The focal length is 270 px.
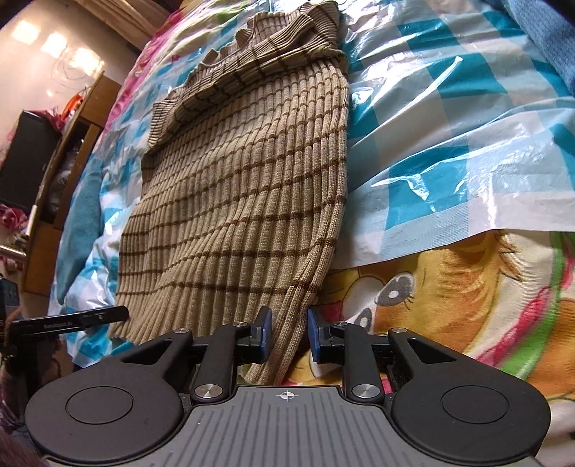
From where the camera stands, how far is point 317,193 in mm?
183

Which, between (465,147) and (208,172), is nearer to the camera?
(465,147)

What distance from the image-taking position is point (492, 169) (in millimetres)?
102

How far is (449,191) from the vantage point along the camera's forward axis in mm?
122

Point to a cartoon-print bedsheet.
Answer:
[449,287]

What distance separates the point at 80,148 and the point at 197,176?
1377 millimetres

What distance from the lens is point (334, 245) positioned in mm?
168

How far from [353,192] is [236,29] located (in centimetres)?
49.9

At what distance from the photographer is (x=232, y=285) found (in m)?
0.199

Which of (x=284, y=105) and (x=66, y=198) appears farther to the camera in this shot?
(x=66, y=198)

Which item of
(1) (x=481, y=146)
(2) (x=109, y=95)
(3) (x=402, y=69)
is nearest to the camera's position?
(1) (x=481, y=146)

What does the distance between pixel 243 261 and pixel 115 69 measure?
8.287 feet

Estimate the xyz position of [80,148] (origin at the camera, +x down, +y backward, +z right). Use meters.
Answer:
(-0.548, -1.057, -1.138)

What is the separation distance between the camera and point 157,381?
56mm

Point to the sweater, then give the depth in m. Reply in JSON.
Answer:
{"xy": [244, 180], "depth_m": 0.229}

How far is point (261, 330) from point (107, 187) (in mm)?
581

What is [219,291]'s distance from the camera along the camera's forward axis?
20.3 centimetres

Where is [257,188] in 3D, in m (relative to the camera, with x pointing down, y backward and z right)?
(-0.050, -0.219, -0.026)

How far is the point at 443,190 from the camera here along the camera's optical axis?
0.126m
